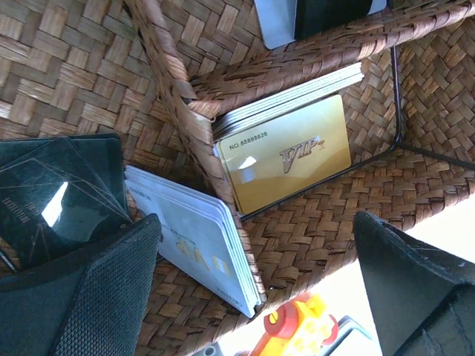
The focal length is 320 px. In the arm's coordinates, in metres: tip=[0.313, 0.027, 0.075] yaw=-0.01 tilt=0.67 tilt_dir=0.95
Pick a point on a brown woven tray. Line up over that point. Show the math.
Brown woven tray: at (49, 73)
Where the gripper would land: (220, 180)
Error right in the image ~ -0.081 m
Error up in the image ~ 0.064 m
Image right, in the arm's axes = (cos(yaw), sin(yaw)) = (cos(-0.01), sin(-0.01)) = (1.000, -0.010)
Image up, in the arm's axes = (-sin(yaw), cos(yaw)) = (0.010, 1.000)
Move = error right * image right + error up * image up = -0.081 * (1.000, -0.010) + 0.064 * (0.010, 1.000) = (-0.080, 0.065) m
Goal = tip + move = (0.313, 0.027) + (-0.080, 0.065) = (0.233, 0.092) m
Length of the move = sqrt((-0.080)**2 + 0.065**2) = 0.103 m
Lined up to begin with (within 0.02 m)? 0.103 >= 0.02, so no
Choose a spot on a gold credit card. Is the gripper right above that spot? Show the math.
Gold credit card: at (280, 156)
Where the gripper would land: (220, 180)
Error right in the image ~ 0.041 m
Error up in the image ~ 0.011 m
Image right, in the arm's axes = (cos(yaw), sin(yaw)) = (cos(-0.01), sin(-0.01)) = (1.000, -0.010)
Image up, in the arm's axes = (-sin(yaw), cos(yaw)) = (0.010, 1.000)
Move = error right * image right + error up * image up = 0.041 * (1.000, -0.010) + 0.011 * (0.010, 1.000) = (0.041, 0.011) m
Goal = tip + move = (0.313, 0.027) + (0.041, 0.011) = (0.354, 0.038) m
Length of the move = sqrt(0.041**2 + 0.011**2) = 0.042 m
Lined up (within 0.02 m)? 0.042 >= 0.02, so no
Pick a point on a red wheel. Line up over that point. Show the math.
Red wheel: at (280, 320)
Where the gripper would land: (220, 180)
Error right in the image ~ 0.038 m
Error up in the image ~ -0.113 m
Image right, in the arm's axes = (cos(yaw), sin(yaw)) = (cos(-0.01), sin(-0.01)) = (1.000, -0.010)
Image up, in the arm's axes = (-sin(yaw), cos(yaw)) = (0.010, 1.000)
Move = error right * image right + error up * image up = 0.038 * (1.000, -0.010) + (-0.113) * (0.010, 1.000) = (0.037, -0.113) m
Goal = tip + move = (0.313, 0.027) + (0.037, -0.113) = (0.350, -0.086) m
Length of the move = sqrt(0.037**2 + (-0.113)**2) = 0.119 m
Lined up to begin with (within 0.02 m)? 0.119 >= 0.02, so no
